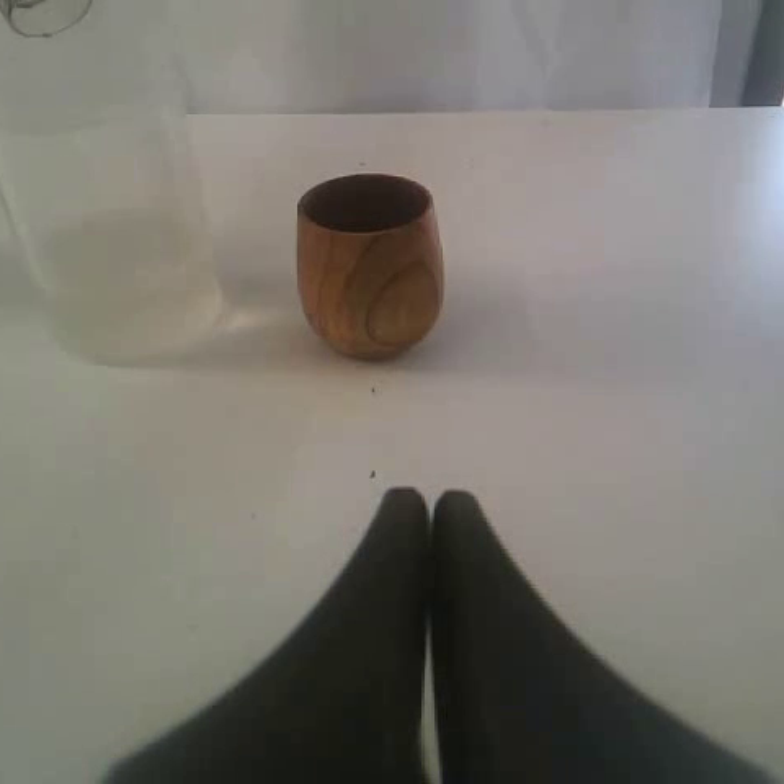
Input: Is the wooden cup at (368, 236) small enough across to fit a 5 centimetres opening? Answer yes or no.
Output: no
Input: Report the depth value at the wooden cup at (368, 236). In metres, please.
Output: That's 0.40 metres.
